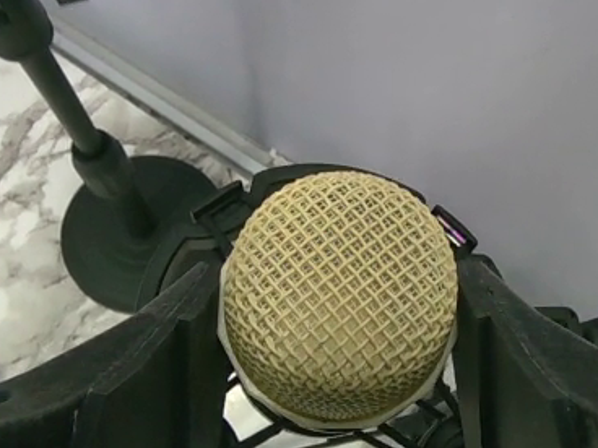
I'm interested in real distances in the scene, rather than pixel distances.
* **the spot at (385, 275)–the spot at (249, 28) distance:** 0.283 meters
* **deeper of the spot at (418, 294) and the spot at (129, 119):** the spot at (129, 119)
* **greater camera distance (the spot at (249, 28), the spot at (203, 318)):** the spot at (249, 28)
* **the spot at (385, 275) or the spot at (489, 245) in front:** the spot at (385, 275)
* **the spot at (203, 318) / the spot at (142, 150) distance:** 0.365 meters
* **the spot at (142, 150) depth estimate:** 0.467 meters
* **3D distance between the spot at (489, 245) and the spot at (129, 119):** 0.273 meters
